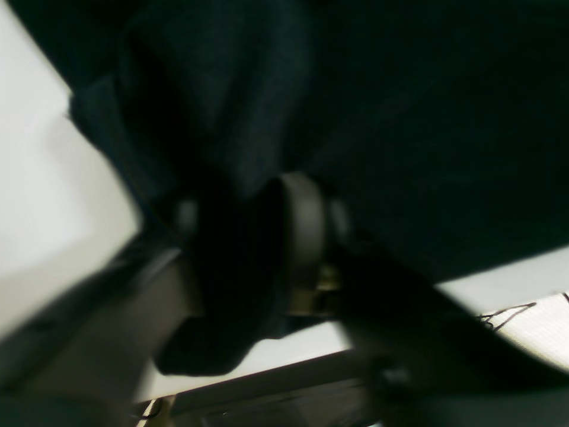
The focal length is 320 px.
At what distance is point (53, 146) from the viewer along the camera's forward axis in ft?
0.377

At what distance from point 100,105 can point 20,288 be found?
0.321 ft

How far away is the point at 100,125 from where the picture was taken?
10.4 cm

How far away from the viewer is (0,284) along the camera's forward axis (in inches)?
5.37

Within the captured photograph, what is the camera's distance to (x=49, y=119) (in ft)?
0.365

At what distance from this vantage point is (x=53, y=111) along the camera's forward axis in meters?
0.110

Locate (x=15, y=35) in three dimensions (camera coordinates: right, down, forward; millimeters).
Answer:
(-93, -62, 104)

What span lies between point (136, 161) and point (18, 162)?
0.055 meters

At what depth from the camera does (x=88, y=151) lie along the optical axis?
112 millimetres

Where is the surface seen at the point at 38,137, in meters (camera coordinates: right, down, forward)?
(-0.093, -0.029, 0.114)

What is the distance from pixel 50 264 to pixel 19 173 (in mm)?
40

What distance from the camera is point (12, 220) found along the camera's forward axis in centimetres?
12.6

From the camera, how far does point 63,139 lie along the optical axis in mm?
113

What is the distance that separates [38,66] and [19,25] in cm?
1.5

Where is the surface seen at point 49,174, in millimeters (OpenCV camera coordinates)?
(-92, -15, 119)

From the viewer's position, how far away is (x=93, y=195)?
0.120 metres
